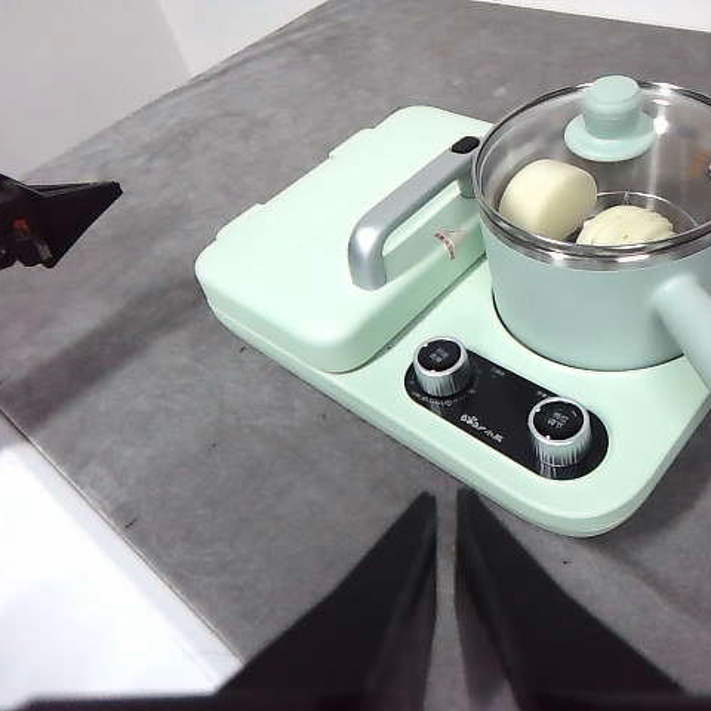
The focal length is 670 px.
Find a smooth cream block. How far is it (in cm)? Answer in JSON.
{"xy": [616, 225], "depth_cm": 38.1}
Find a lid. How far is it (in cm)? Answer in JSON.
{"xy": [662, 148], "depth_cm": 39.6}
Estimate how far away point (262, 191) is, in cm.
69.7
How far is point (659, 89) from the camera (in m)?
0.386
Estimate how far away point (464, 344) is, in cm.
42.9
